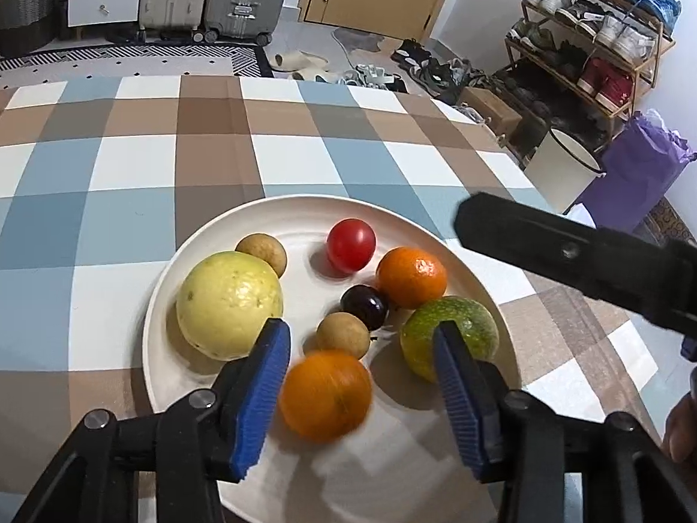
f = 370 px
**The red tomato at 351,245: how wide? Tell me briefly.**
Around 31 mm, I'd say.

**Of the shoe rack at 595,31 and the red tomato at 351,245, which has the smaller depth? Tell me briefly.**
The red tomato, it seems.

**Determine whether the checked table at 72,217 or the blurred orange at 325,396 is closer to the camera. Answer in a sentence.**
The blurred orange is closer.

**If I'm looking through this camera, how far away is the white plate at 421,505? Tell me briefly.**
Estimated at 124 mm.

**The dark plum at 364,305 — depth? Tell me briefly.**
Depth: 177 mm.

**Compute the norm of the vector from the red tomato at 351,245 to the shoe rack at 595,31. Tell me briefly.**
Best guess: 1319 mm.

**whats closer to the camera the green fruit at 477,328 or the yellow guava at 228,304
Answer in a sentence.**
That's the yellow guava.

